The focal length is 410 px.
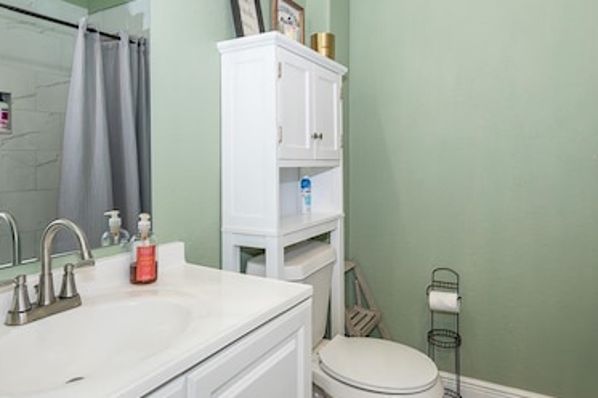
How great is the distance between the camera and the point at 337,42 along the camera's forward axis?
2.08 metres

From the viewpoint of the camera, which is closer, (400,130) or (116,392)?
(116,392)

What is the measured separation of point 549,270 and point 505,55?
0.99 m

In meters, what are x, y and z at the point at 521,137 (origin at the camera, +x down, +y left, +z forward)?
(-0.29, -1.01, 1.90)

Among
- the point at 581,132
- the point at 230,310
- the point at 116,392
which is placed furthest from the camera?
the point at 581,132

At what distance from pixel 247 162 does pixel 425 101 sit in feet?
3.58

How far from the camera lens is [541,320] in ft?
6.37

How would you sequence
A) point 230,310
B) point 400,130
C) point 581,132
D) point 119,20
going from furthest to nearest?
point 400,130 → point 581,132 → point 119,20 → point 230,310

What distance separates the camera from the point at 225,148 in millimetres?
1487

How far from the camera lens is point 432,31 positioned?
2011 mm

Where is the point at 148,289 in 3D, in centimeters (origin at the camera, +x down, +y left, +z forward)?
(23, 39, 108)

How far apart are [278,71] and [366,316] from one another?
4.48 ft

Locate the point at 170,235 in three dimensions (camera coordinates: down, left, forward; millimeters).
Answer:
(109, 410, 1301)

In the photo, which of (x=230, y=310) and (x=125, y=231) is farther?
(x=125, y=231)

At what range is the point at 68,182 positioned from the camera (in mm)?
1025

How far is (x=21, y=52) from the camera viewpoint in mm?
908

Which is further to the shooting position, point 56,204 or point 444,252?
point 444,252

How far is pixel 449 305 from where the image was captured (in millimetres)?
1920

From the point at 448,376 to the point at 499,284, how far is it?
52cm

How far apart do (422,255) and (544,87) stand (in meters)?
0.96

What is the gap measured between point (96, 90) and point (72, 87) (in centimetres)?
7

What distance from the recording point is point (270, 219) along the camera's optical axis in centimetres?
142

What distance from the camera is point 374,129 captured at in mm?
2190
